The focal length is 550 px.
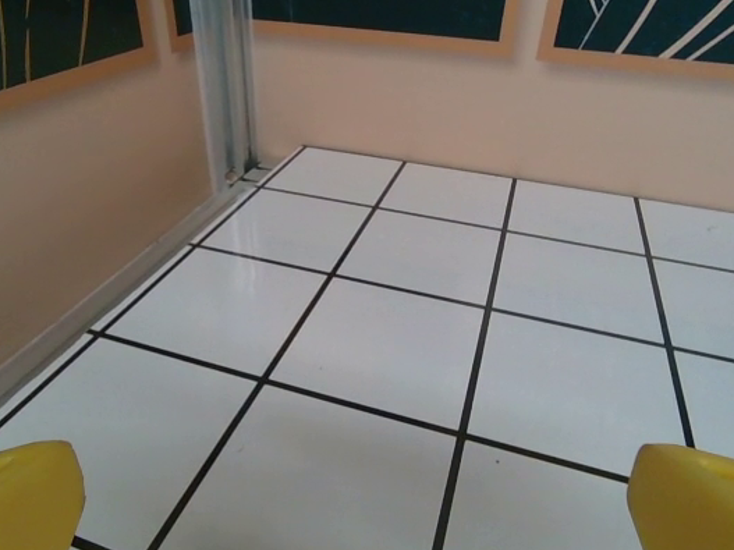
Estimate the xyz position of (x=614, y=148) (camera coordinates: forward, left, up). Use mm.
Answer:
(456, -203, 104)

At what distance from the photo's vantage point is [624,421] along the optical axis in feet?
0.866

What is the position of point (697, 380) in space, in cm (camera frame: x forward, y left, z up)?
(29.0, -17.1, -5.5)

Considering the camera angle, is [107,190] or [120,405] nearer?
[120,405]

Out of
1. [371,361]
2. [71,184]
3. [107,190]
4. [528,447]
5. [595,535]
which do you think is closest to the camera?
[595,535]

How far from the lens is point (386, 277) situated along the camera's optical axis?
1.166 ft

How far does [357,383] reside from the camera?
27.7cm

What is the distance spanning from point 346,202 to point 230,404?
22.1cm

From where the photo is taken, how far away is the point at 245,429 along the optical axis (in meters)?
0.249

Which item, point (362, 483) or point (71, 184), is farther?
point (71, 184)

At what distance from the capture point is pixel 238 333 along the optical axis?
30.4 centimetres

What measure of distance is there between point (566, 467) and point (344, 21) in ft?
1.275

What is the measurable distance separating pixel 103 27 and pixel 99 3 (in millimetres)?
15

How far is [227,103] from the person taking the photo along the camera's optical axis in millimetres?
509

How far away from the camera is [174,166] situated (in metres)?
0.471

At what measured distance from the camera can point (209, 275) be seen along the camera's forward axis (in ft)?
1.148

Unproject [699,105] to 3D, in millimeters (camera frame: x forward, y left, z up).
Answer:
(421, -252, 129)

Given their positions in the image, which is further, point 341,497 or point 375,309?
point 375,309

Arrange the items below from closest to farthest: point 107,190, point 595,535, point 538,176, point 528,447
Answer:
point 595,535 → point 528,447 → point 107,190 → point 538,176

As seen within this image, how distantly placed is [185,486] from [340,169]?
33.0 cm

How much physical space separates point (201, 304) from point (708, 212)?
0.401m

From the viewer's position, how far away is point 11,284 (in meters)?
0.322

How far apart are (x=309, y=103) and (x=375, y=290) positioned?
248mm
